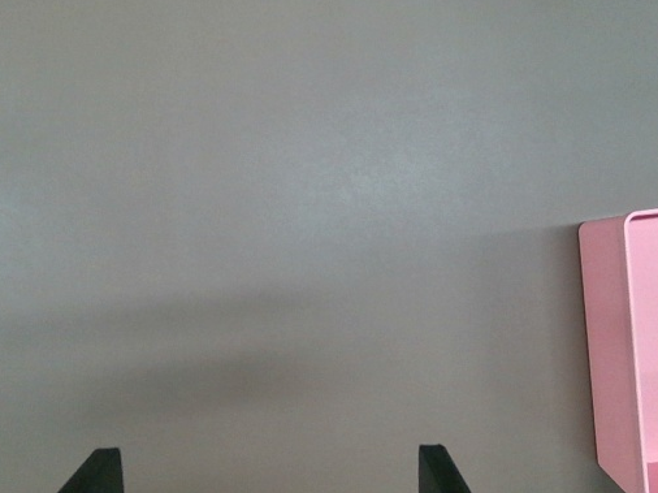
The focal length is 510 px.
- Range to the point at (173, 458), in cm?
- 57.7 cm.
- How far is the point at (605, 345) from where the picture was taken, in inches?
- 22.1 in.
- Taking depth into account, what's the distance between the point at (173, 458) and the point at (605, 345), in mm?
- 509 mm.
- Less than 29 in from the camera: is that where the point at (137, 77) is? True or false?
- True.
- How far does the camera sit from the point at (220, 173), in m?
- 0.572 m.
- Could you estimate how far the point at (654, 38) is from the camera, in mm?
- 593 mm.
